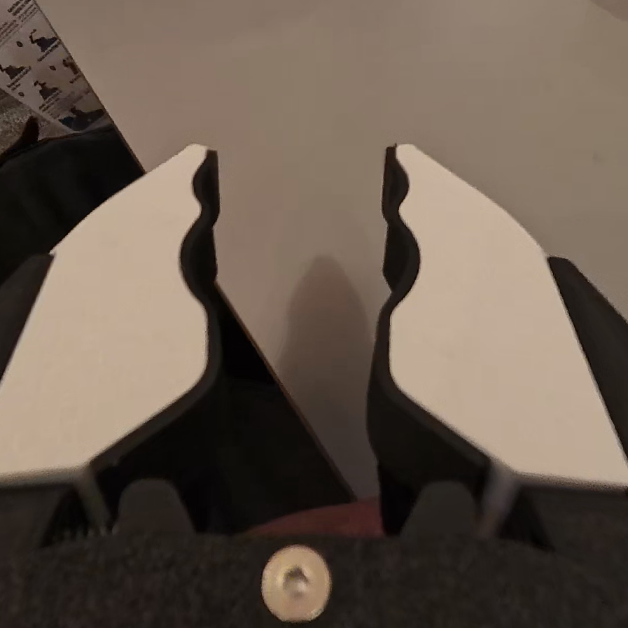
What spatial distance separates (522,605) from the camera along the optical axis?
0.181 feet

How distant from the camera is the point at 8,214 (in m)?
0.374

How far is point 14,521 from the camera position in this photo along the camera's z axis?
63mm

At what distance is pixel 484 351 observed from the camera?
0.079 m

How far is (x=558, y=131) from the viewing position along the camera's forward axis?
7.56 inches

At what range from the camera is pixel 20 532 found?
6.2cm

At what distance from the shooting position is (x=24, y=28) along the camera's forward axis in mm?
687

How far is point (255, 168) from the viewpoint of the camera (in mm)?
201
